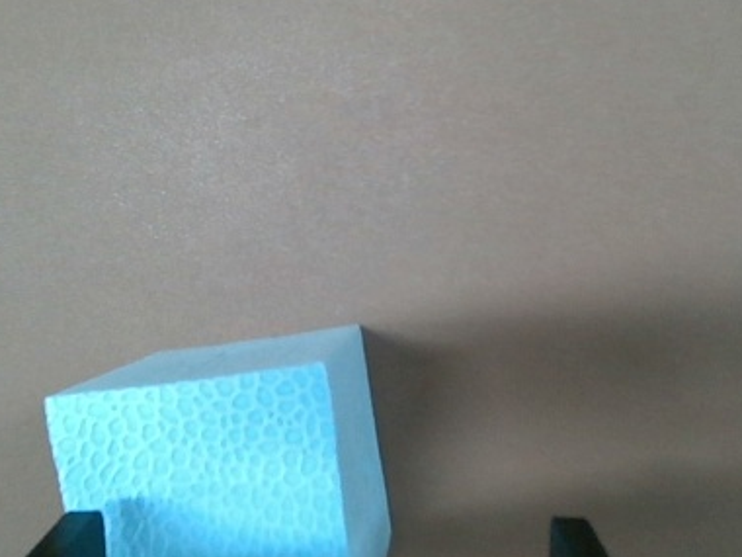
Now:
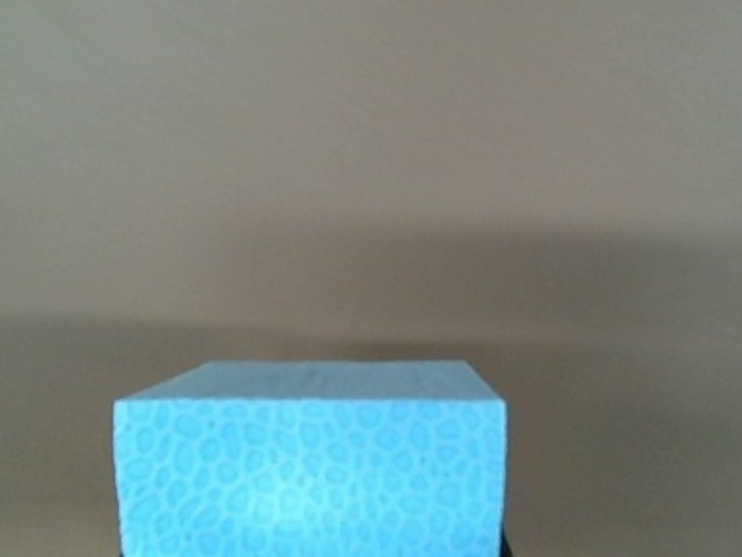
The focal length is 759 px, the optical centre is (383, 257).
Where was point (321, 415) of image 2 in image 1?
moved
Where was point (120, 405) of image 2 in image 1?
moved
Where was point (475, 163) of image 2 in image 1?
out of view
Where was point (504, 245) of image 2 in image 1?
out of view
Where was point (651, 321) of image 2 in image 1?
out of view
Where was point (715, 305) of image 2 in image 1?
out of view
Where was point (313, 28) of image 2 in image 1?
out of view
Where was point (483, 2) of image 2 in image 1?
out of view
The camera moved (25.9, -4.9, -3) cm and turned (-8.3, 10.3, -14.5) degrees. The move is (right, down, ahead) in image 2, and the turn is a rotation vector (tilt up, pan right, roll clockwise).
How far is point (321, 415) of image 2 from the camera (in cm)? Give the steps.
Match in image 1: it moved, so can't triangulate
Estimated depth: about 11.9 cm
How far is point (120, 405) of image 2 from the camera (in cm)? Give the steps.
Match in image 1: it moved, so can't triangulate
Estimated depth: about 11.8 cm
